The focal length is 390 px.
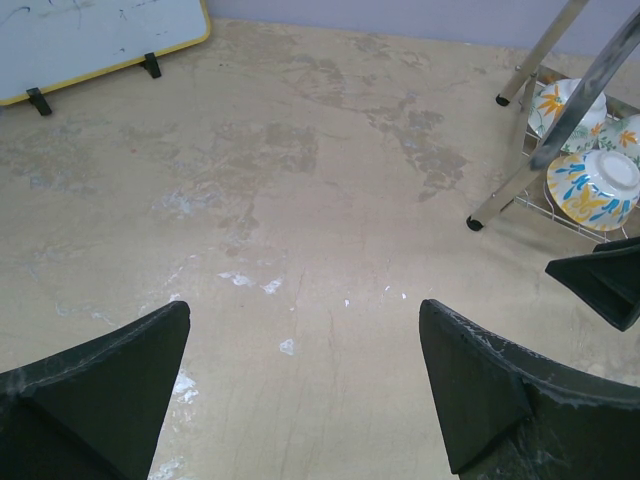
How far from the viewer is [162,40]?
1.744 feet

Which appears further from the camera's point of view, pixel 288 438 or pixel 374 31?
pixel 374 31

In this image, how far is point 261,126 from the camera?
0.536 m

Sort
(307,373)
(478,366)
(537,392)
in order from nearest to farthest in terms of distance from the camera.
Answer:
(537,392) < (478,366) < (307,373)

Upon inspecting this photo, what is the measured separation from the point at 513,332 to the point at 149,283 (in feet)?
1.407

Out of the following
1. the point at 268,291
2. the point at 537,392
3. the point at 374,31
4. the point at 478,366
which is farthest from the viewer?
the point at 374,31

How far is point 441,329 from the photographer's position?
0.386 feet

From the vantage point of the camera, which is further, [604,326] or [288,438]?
[604,326]

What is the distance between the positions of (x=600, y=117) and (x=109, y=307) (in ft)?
2.172

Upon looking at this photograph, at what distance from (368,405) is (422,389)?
6.4 cm

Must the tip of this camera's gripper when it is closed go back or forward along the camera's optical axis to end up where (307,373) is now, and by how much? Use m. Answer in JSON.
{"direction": "forward", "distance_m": 0.261}

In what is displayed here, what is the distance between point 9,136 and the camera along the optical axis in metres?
0.463

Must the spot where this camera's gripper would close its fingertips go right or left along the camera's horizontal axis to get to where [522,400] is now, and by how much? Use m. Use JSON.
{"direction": "right", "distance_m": 0.043}

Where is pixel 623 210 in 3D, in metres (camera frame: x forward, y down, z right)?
(0.479, -0.041, 0.372)

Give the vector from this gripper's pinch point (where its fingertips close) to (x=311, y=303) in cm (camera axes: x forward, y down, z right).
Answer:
(29.4, 4.3, -0.7)

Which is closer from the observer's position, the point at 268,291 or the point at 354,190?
the point at 268,291

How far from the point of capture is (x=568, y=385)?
0.068 m

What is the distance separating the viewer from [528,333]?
1.558ft

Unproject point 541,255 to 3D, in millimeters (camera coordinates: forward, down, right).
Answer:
(529, 17, 297)

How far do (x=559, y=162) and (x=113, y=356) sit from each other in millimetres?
581

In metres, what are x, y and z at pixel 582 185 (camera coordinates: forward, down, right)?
(0.482, -0.072, 0.323)

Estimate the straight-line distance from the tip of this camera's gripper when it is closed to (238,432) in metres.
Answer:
0.286

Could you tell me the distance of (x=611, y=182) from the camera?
18.49 inches

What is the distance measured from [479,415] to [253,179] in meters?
0.446

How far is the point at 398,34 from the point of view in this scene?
67.5cm

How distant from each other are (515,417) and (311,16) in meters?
0.696

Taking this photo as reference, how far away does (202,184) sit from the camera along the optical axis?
18.98 inches
